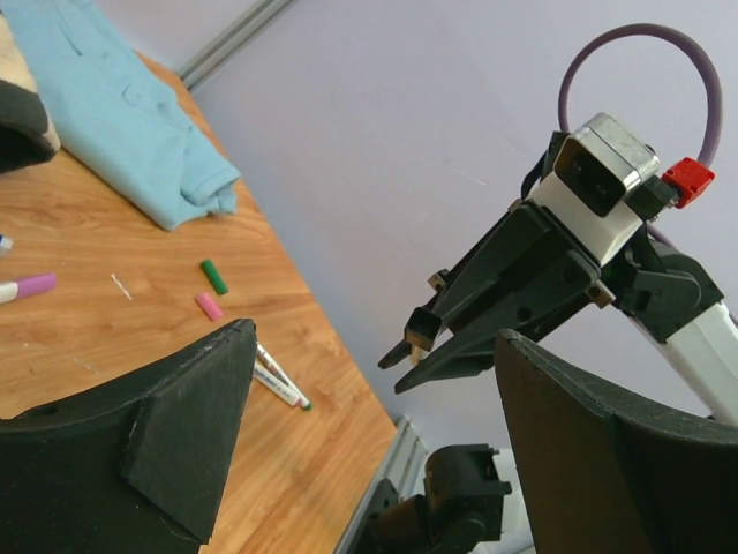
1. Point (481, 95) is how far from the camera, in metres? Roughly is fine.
Around 0.72 metres.
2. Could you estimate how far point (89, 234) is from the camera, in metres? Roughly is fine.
It's roughly 0.38 metres from the lens.
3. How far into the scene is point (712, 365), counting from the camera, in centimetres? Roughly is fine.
I'd estimate 36 centimetres.
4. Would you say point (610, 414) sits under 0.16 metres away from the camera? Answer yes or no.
yes
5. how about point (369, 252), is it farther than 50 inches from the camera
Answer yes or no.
no
